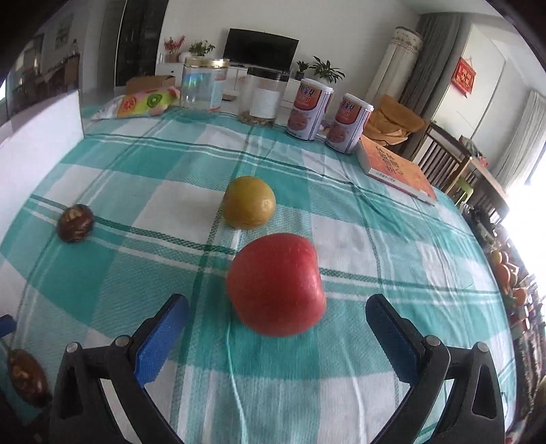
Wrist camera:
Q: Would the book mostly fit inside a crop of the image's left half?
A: No.
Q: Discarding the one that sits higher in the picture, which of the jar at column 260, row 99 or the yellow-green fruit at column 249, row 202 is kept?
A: The yellow-green fruit.
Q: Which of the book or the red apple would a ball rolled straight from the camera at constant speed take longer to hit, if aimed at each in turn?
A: The book.
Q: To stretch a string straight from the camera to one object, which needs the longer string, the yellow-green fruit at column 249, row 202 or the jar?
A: The jar.
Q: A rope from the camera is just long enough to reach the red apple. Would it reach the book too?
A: No.
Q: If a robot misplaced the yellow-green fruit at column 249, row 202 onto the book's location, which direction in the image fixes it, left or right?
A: Left.
